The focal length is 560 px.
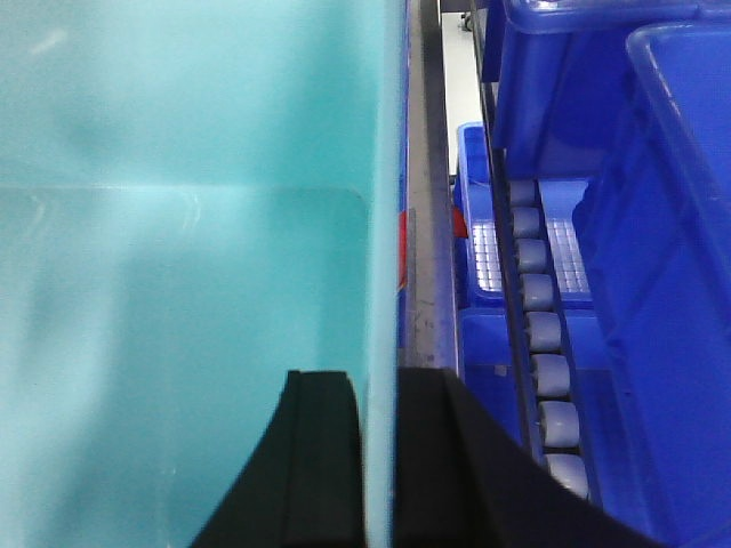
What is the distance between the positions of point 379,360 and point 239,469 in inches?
4.58

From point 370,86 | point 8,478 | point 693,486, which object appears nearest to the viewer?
point 8,478

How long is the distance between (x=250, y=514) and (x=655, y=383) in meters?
0.319

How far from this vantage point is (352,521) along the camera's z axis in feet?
0.248

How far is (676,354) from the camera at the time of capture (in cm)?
30.7

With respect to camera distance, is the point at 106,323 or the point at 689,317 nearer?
the point at 106,323

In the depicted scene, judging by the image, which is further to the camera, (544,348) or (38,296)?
(544,348)

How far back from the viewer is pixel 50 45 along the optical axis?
0.216 meters

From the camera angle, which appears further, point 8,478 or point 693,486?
point 693,486

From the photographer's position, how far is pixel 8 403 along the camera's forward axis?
0.189m

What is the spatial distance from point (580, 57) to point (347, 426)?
386 mm

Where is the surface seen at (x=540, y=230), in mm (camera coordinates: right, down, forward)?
(151, -23, 491)

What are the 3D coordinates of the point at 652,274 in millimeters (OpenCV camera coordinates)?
(166, 11, 332)

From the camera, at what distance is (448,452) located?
0.296ft

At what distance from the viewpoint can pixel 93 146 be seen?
0.210m

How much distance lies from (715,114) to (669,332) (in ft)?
0.539

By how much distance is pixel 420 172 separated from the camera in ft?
1.582

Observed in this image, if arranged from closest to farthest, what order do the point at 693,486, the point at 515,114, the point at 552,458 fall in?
the point at 693,486 < the point at 552,458 < the point at 515,114

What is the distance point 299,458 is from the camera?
0.287 feet

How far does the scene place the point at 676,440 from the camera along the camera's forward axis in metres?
0.306

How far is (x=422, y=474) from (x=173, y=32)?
0.611 feet

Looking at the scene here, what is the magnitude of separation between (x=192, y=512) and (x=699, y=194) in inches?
10.27

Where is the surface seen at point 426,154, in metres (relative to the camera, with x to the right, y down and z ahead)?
(0.053, -0.089, 0.496)
